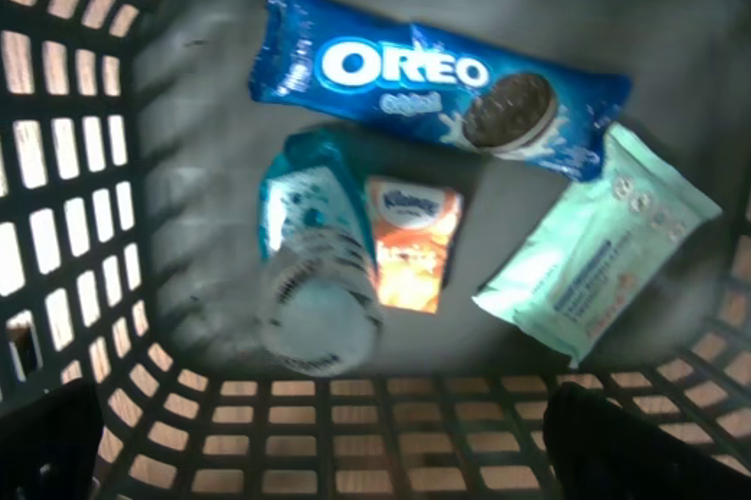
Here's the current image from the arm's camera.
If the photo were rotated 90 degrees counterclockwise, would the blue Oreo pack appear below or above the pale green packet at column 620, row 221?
below
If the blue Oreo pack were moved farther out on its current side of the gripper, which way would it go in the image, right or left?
right
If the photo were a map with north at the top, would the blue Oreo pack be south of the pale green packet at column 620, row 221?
no
